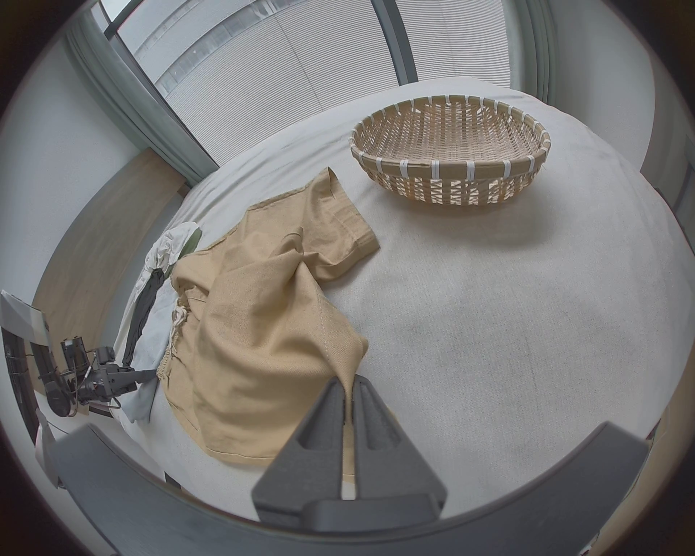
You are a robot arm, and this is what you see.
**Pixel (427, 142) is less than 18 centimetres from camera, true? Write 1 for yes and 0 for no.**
0

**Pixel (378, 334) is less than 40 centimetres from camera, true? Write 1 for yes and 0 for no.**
1

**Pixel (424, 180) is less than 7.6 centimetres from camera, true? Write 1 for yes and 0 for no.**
0

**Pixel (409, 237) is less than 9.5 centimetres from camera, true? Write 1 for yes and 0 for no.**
0

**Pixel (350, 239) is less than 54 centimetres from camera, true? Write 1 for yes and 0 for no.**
1

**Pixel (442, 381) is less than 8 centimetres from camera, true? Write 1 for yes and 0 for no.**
0

